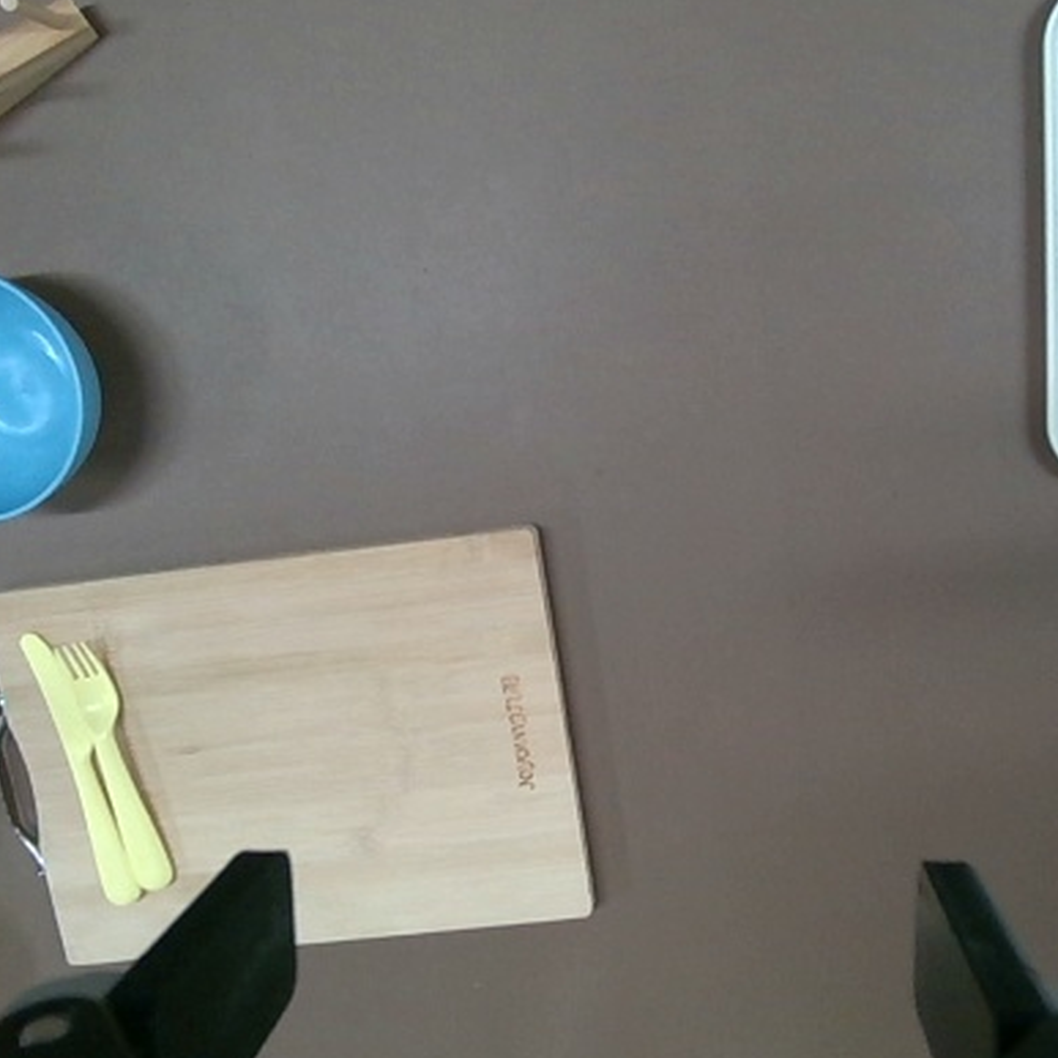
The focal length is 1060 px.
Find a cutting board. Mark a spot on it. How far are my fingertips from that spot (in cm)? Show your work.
Where the fingertips would meet: at (606, 920), depth ≈ 16.4 cm
Cutting board: at (351, 712), depth ≈ 61.6 cm
Ahead = object depth - fingertip depth = 61.6 - 16.4 = 45.2 cm
Right of the fingertips ≈ -17.7 cm
Down from the fingertips ≈ 5.0 cm
Distance = √(ahead² + right² + down²) = √(45.2² + (-17.7)² + 5.0²) = 48.8 cm
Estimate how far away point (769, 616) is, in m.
0.612
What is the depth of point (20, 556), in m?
0.618
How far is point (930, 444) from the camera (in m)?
0.593
